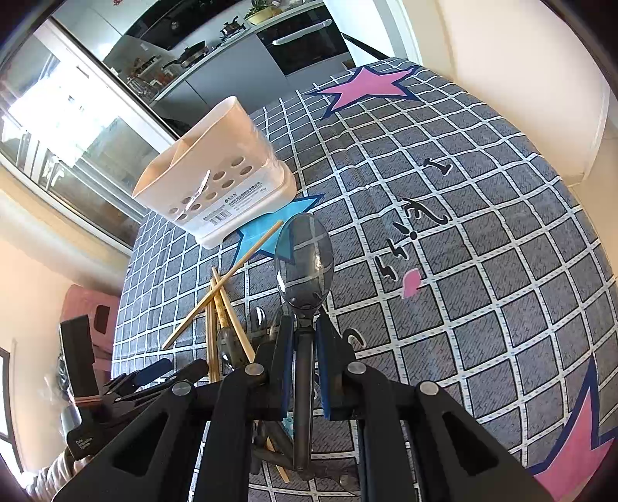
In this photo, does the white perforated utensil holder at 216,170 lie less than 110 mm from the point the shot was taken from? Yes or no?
No.
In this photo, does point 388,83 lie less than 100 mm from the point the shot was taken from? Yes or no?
No.
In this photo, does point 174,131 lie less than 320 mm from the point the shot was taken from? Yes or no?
No.
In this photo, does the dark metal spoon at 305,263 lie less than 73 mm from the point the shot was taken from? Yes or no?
No.
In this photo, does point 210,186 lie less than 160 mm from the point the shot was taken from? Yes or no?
No.
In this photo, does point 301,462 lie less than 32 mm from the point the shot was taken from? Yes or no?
No.
